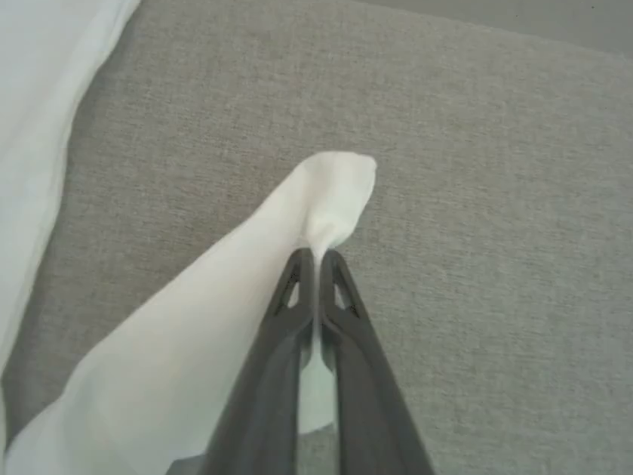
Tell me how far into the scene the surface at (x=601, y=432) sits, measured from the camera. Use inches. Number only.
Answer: 5.7
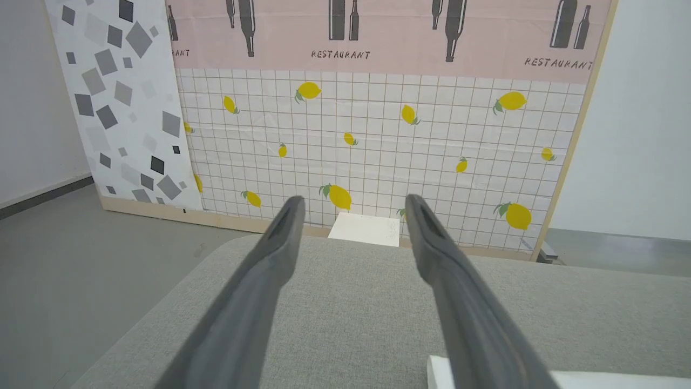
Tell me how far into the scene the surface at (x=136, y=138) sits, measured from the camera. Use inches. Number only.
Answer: 40.4
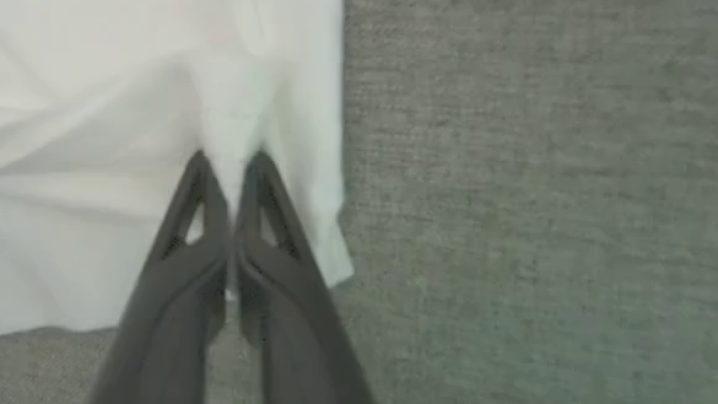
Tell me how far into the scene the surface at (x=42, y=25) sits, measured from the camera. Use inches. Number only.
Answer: 4.2
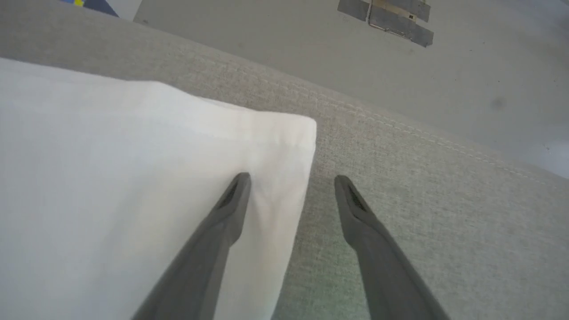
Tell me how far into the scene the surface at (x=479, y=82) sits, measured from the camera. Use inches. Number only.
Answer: 20.8
